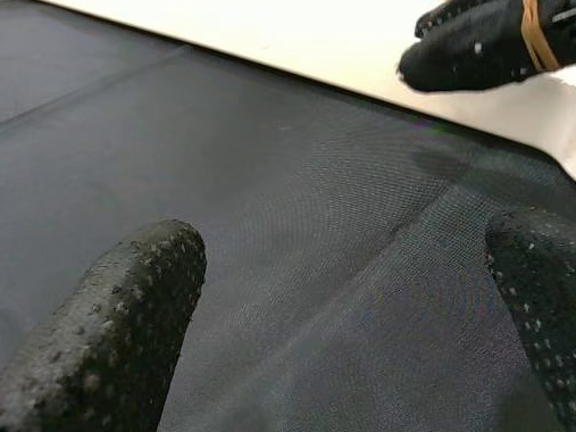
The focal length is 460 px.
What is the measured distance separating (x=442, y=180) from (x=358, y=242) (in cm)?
5.3

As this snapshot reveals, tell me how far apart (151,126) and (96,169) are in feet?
0.13

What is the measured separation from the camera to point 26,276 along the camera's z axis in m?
0.18

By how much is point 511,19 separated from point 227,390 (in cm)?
14.3

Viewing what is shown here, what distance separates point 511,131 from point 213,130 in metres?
0.15

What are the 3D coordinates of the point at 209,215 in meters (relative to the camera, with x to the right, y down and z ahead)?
(-0.033, -0.001, 0.199)

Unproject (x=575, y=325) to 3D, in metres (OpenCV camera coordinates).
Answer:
(0.044, 0.017, 0.069)

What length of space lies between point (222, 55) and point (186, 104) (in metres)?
0.06

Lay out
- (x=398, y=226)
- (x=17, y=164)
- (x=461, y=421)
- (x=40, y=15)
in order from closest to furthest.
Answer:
(x=461, y=421) < (x=398, y=226) < (x=17, y=164) < (x=40, y=15)

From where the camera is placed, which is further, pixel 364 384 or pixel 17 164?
pixel 17 164

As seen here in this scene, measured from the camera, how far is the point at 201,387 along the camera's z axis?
0.15 metres

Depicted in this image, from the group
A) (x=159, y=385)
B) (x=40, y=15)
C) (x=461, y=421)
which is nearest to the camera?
(x=159, y=385)

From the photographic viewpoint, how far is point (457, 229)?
0.590ft

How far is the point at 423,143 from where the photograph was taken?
221mm

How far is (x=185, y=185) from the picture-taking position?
215 mm

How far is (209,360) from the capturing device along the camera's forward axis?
0.15 meters

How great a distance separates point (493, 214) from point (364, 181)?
56 millimetres

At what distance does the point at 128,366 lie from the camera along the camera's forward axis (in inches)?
2.62

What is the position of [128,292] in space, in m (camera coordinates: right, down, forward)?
(-0.023, 0.011, 0.070)

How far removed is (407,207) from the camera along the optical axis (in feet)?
0.63

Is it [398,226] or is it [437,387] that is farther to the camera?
[398,226]

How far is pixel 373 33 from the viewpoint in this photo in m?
0.22

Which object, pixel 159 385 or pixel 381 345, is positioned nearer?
pixel 159 385
